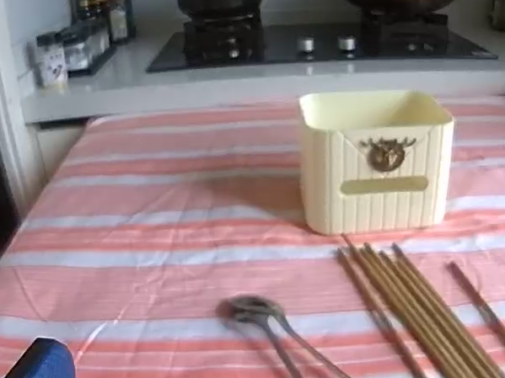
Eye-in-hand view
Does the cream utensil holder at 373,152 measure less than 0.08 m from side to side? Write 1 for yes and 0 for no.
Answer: 0
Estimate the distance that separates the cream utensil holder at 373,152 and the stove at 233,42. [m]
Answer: Around 0.715 m.
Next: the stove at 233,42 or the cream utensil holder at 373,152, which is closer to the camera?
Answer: The cream utensil holder.
